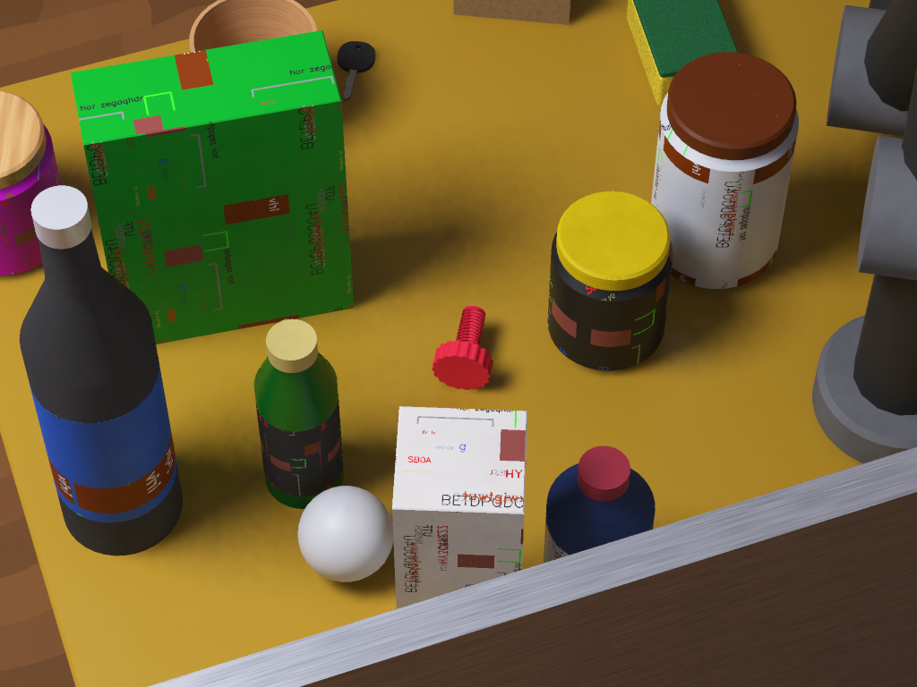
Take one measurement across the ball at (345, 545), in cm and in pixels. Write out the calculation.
Actual size ≈ 5.8 cm
Endpoints: (345, 486), (345, 581)
Size in the image = 581 - 486 = 95 px
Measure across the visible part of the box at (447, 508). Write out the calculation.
Actual size ≈ 7.1 cm
Endpoints: (392, 507), (524, 511)
Size in the image = √((524 - 392)² + (511 - 507)²) = 132 px
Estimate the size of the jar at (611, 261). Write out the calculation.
Actual size ≈ 12.0 cm
Endpoints: (599, 370), (619, 192)
Size in the image = √((619 - 599)² + (370 - 192)²) = 179 px
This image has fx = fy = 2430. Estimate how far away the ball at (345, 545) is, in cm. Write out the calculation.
Distance = focal length · actual size / size in the image = 2430 · 5.8 / 95 = 148.4 cm
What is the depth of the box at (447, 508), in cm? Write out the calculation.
Distance = focal length · actual size / size in the image = 2430 · 7.1 / 132 = 130.7 cm
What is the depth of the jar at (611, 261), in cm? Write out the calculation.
Distance = focal length · actual size / size in the image = 2430 · 12.0 / 179 = 162.9 cm
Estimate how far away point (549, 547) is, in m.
1.445
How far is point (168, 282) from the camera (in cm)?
156.0
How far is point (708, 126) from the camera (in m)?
1.526
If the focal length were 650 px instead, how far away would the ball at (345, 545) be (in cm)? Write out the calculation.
Distance = focal length · actual size / size in the image = 650 · 5.8 / 95 = 39.7 cm
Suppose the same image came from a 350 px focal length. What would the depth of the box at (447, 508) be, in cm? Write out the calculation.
Distance = focal length · actual size / size in the image = 350 · 7.1 / 132 = 18.8 cm
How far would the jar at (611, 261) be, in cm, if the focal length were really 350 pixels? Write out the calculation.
Distance = focal length · actual size / size in the image = 350 · 12.0 / 179 = 23.5 cm
